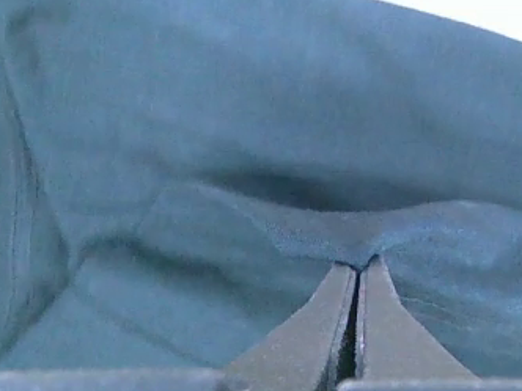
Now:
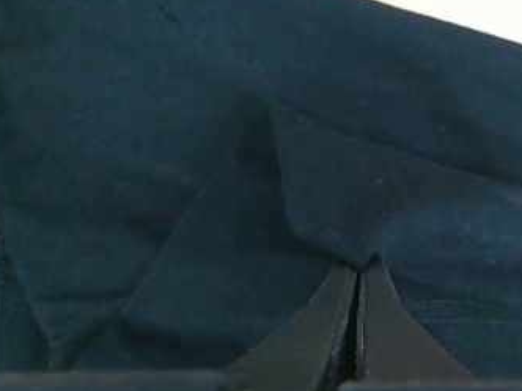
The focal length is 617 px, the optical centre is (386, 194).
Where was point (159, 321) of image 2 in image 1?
[154, 233]
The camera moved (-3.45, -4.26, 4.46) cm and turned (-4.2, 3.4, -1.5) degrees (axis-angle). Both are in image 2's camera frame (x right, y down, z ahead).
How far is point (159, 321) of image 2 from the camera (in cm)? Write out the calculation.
Match in image 1: (154, 233)
Lens distortion: small
Corrected for the turn = (154, 233) rotated by (4.2, -3.4, 1.5) degrees = (111, 181)
Shift in y = 181 - 321 = -140 px
Pixels from centre = 181 - 194 = -13 px
Depth = (focal length × move down - pixels from centre × move ahead) / shift = (617 × (-4.26) - (-13) × 4.46) / (-140) = (-2628.42 - (-57.98)) / (-140) = -2570.44 / (-140) = 18.4 cm
